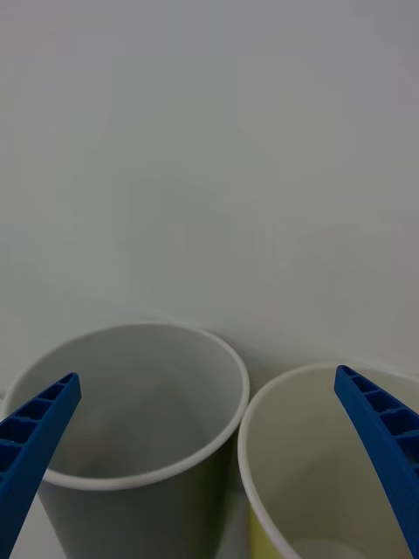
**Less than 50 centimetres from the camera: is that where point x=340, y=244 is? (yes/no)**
Yes.

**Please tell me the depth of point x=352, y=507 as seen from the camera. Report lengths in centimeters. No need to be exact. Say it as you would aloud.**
Thirty-four centimetres.

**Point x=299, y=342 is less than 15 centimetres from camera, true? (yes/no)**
No.

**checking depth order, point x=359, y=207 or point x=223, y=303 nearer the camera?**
Point x=359, y=207.

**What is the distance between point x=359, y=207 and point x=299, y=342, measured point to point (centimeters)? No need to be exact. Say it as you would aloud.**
Fourteen centimetres.

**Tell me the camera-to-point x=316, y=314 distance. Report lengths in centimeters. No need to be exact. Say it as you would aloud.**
Thirty-three centimetres.

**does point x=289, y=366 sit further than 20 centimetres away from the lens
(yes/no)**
Yes.

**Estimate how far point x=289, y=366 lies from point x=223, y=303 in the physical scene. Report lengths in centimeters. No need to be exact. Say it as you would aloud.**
Ten centimetres.

